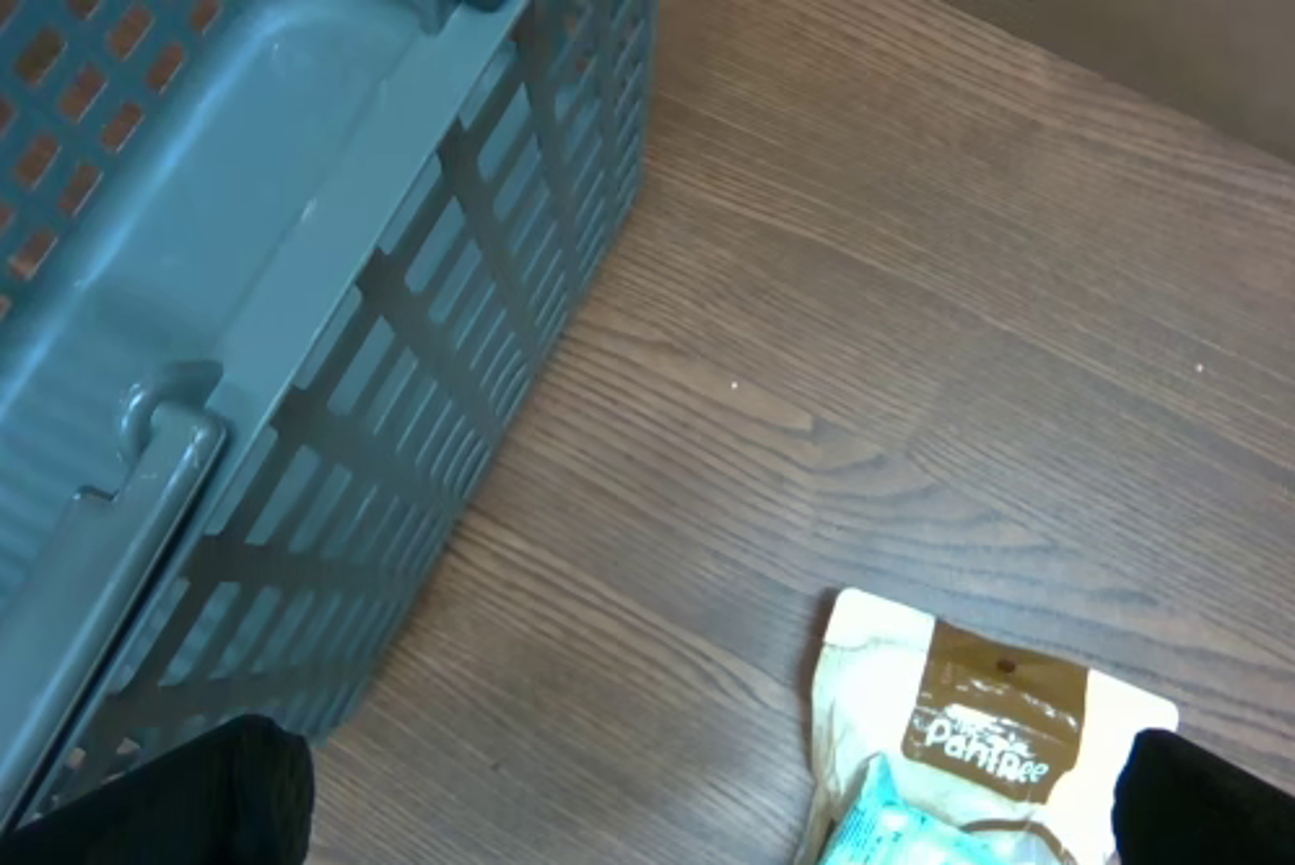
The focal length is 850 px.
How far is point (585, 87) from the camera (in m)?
0.268
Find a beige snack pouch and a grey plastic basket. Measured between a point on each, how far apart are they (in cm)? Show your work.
Beige snack pouch: at (974, 731), depth ~ 35.5 cm
Grey plastic basket: at (247, 216), depth ~ 42.7 cm
Difference in the image plane ~ 42.1 cm
Depth difference = 42.7 - 35.5 = 7.2 cm
Straight-line distance = sqrt(difference in the image plane**2 + depth difference**2) = sqrt(42.1**2 + 7.2**2) = 42.7 cm
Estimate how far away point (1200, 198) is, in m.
0.450
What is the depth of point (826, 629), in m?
0.401
